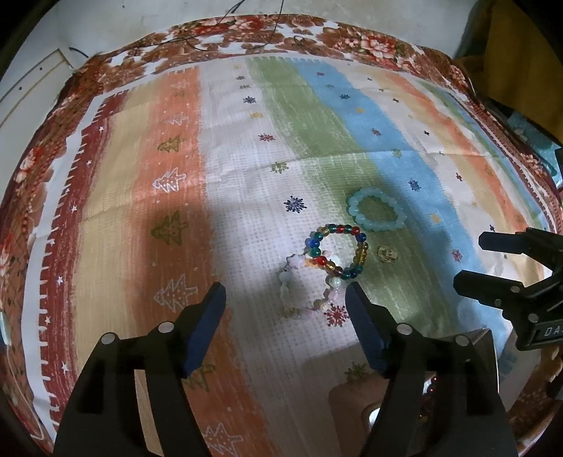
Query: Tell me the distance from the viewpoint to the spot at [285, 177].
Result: About 24 cm
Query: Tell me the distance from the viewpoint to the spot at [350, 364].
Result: About 16 cm
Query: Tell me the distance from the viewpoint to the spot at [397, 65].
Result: About 59 cm
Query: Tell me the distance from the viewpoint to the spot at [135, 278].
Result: About 17 cm
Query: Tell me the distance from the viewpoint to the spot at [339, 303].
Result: About 18 cm
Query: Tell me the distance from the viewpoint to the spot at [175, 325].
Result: About 7 cm
